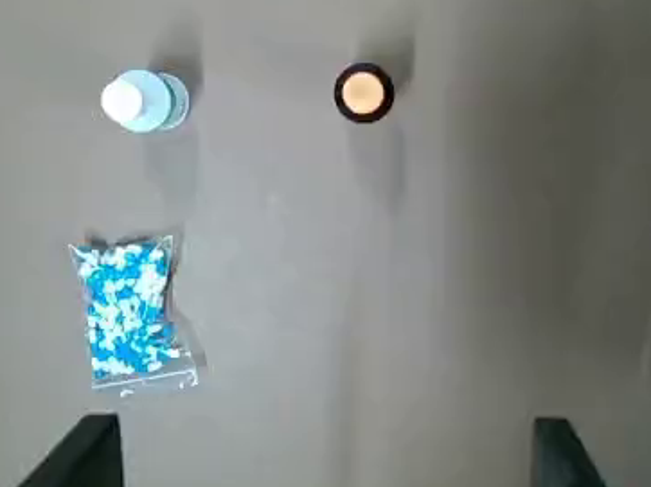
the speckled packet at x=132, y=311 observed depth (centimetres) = 62
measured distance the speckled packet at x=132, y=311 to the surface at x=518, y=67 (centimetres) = 39
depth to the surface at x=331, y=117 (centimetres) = 58
